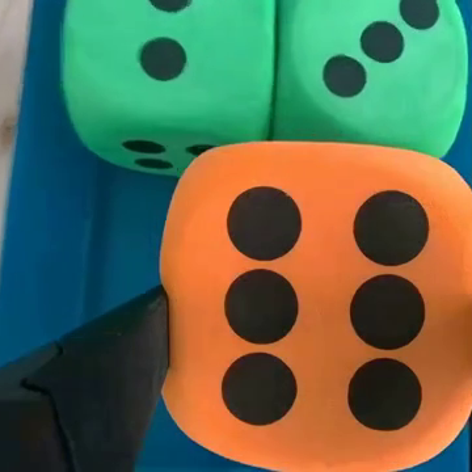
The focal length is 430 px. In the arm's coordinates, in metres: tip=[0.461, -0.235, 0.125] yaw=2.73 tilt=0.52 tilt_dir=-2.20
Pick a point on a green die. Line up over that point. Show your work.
Green die: pixel (168, 59)
Spot straight below the gripper: (331, 305)
Offset right in the picture ≈ -0.051 m
Offset up in the picture ≈ 0.088 m
Picture right, in the arm's axes = (cos(yaw), sin(yaw)) = (cos(2.73), sin(2.73)) = (-0.916, 0.400)
Picture up, in the arm's axes = (-sin(yaw), cos(yaw)) = (-0.400, -0.916)
Move = offset right * picture right + offset up * picture up = -0.051 * (-0.916, 0.400) + 0.088 * (-0.400, -0.916) = (0.012, -0.101) m
Target = tip + move = (0.461, -0.235) + (0.012, -0.101) = (0.473, -0.336) m
Distance to move = sqrt(0.012^2 + (-0.101)^2) = 0.102 m
Lined up before moving (within 0.02 m)? 0.102 >= 0.02, so no
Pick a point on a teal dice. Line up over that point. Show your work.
Teal dice: pixel (197, 74)
Spot straight below the gripper: (331, 305)
Offset right in the picture ≈ -0.040 m
Offset up in the picture ≈ 0.083 m
Picture right, in the arm's axes = (cos(yaw), sin(yaw)) = (cos(2.73), sin(2.73)) = (-0.916, 0.400)
Picture up, in the arm's axes = (-sin(yaw), cos(yaw)) = (-0.400, -0.916)
Move = offset right * picture right + offset up * picture up = -0.040 * (-0.916, 0.400) + 0.083 * (-0.400, -0.916) = (0.003, -0.092) m
Target = tip + move = (0.461, -0.235) + (0.003, -0.092) = (0.464, -0.327) m
Distance to move = sqrt(0.003^2 + (-0.092)^2) = 0.092 m
Lined up before moving (within 0.02 m)? 0.092 >= 0.02, so no
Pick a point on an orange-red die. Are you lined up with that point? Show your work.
Orange-red die: pixel (323, 247)
Spot straight below the gripper: (331, 305)
Offset right in the picture ≈ -0.005 m
Offset up in the picture ≈ 0.013 m
Picture right, in the arm's axes = (cos(yaw), sin(yaw)) = (cos(2.73), sin(2.73)) = (-0.916, 0.400)
Picture up, in the arm's axes = (-sin(yaw), cos(yaw)) = (-0.400, -0.916)
Move = offset right * picture right + offset up * picture up = -0.005 * (-0.916, 0.400) + 0.013 * (-0.400, -0.916) = (-0.001, -0.014) m
Target = tip + move = (0.461, -0.235) + (-0.001, -0.014) = (0.460, -0.249) m
Distance to move = sqrt((-0.001)^2 + (-0.014)^2) = 0.014 m
Lined up (within 0.02 m)? 0.014 < 0.02, so yes
